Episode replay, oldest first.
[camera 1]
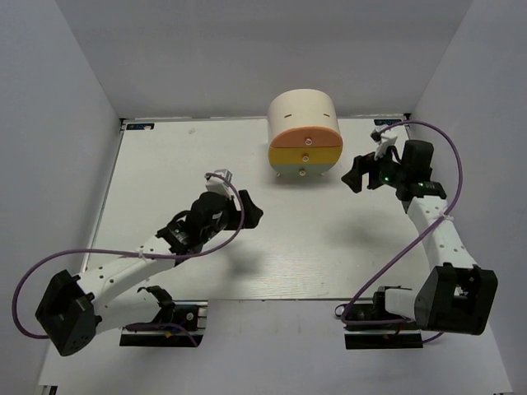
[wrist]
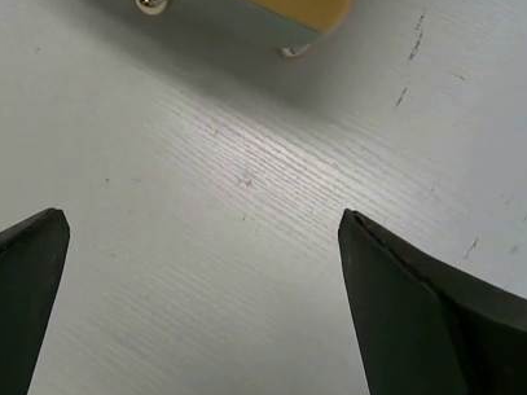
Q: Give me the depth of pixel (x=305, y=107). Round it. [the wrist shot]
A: 13 inches
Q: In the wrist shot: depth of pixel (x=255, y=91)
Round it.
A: 13 inches
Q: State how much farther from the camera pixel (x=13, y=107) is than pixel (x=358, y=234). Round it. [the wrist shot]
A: 9 inches
